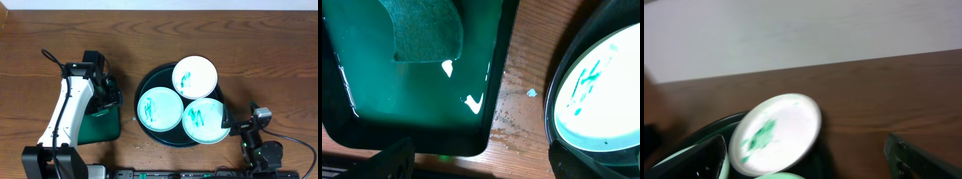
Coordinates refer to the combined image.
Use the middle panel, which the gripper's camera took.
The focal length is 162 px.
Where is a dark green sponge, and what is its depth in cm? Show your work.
Location: (424, 30)
Edge pixels: (393, 31), (462, 31)
Size in pixels = 462 − 393 = 69 px
True size ≈ 6.3 cm
Depth = focal length × true size / size in pixels = 162 × 6.3 / 69 = 14.8 cm
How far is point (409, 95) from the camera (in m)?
0.208
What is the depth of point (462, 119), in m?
0.229
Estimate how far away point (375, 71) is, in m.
0.189
